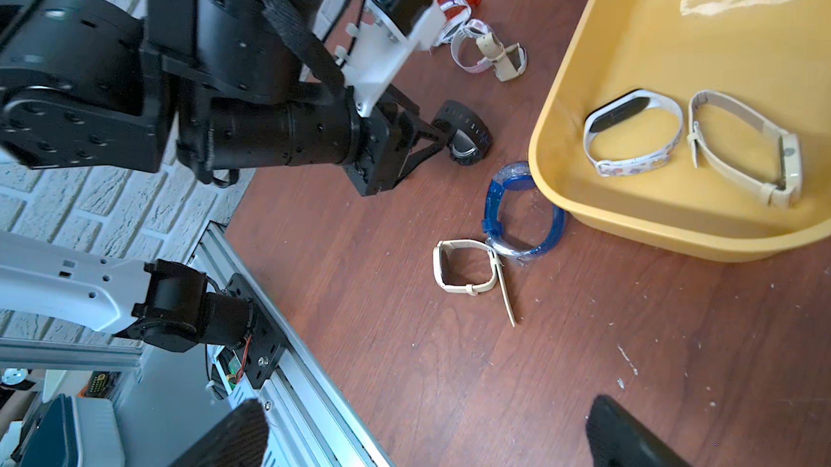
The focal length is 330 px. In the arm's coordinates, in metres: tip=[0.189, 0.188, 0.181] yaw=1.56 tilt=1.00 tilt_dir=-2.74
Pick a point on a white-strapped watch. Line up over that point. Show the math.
White-strapped watch: pixel (779, 193)
Going straight down, the gripper lands at: (565, 403)
Gap right in the image ≈ 0.141 m
Gap up in the image ≈ 0.108 m
Image right, in the arm's axes = (cos(yaw), sin(yaw)) = (cos(1.56), sin(1.56)) = (0.011, 1.000)
Image up, in the arm's axes = (-sin(yaw), cos(yaw)) = (-1.000, 0.011)
Move = gap right · image right + gap up · image up = 0.141 · (0.011, 1.000) + 0.108 · (-1.000, 0.011) = (-0.106, 0.142) m
New position = tip + move = (0.189, 0.188) + (-0.106, 0.142) = (0.083, 0.330) m
Distance to move = √((-0.106)² + 0.142²) = 0.177 m
Lined up before moving (within 0.02 m)? 0.177 ≥ 0.02, so no
